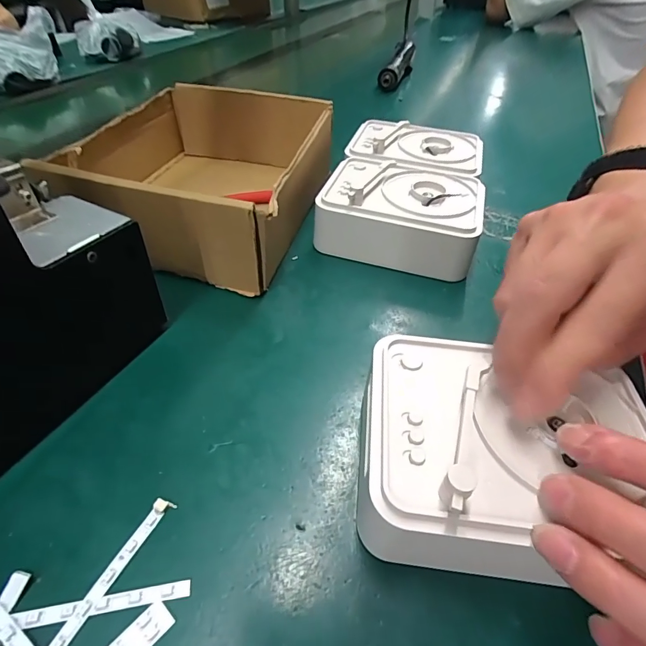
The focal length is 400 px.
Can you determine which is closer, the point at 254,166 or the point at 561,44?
the point at 254,166

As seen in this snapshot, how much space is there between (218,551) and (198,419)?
67 millimetres

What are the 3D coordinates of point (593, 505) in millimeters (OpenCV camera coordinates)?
(88, 59, 129)

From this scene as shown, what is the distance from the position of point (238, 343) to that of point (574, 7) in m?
1.277

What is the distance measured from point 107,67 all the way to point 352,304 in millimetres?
819

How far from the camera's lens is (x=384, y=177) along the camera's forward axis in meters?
0.331

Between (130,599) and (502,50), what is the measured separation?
4.653ft

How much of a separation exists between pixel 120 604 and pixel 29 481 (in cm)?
7.6

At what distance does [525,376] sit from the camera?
165 millimetres

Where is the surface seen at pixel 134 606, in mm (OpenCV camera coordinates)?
(-74, 111, 156)

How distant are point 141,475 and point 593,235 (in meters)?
0.231

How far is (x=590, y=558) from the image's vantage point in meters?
0.124

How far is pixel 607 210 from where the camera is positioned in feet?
0.549

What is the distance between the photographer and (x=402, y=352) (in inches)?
7.93

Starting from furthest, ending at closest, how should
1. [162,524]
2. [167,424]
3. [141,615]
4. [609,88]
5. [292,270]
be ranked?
[609,88] → [292,270] → [167,424] → [162,524] → [141,615]

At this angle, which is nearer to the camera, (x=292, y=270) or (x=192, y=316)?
(x=192, y=316)

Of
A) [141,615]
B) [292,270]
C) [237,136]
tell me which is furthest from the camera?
[237,136]

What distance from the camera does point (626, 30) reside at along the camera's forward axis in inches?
38.30

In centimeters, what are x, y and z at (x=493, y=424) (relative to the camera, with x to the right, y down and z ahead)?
(7.6, 4.5, 17.7)

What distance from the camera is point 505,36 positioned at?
1.113 metres

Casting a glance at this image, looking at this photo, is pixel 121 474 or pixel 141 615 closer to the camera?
pixel 141 615

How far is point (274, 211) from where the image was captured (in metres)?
0.247

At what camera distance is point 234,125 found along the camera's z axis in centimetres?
41.7
